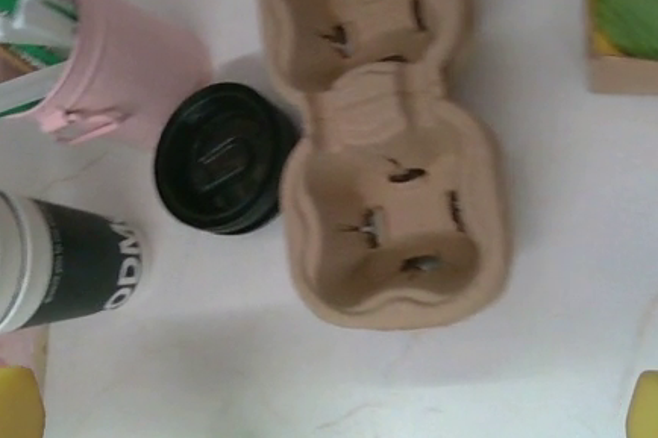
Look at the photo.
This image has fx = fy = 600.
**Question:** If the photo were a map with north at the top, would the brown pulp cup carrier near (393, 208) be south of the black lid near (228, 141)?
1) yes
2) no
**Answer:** 1

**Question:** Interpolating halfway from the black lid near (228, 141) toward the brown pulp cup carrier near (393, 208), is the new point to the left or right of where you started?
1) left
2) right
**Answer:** 2

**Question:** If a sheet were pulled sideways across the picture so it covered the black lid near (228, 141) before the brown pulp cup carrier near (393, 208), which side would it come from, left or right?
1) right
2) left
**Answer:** 2

